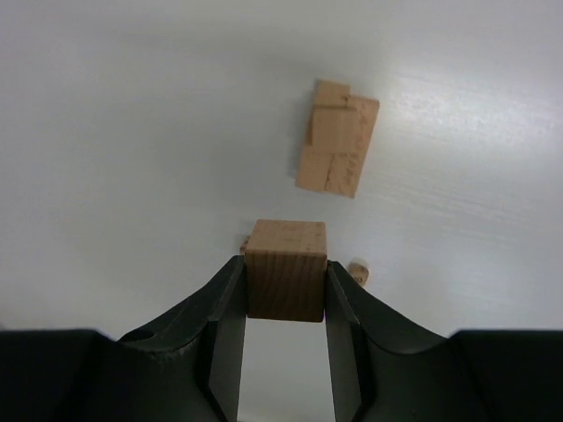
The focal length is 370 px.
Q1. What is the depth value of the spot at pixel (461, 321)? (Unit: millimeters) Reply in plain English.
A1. In camera coordinates, the spot at pixel (461, 321) has a depth of 337 mm.

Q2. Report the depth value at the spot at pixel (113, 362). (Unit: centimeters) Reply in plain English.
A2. Measured from the camera, the spot at pixel (113, 362) is 4.3 cm away.

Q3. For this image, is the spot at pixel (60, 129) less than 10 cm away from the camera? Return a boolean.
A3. false

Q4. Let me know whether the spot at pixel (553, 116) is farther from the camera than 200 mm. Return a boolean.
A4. true

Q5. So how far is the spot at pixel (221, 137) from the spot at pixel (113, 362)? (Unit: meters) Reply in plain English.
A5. The direct distance between the spot at pixel (221, 137) and the spot at pixel (113, 362) works out to 0.301 m.

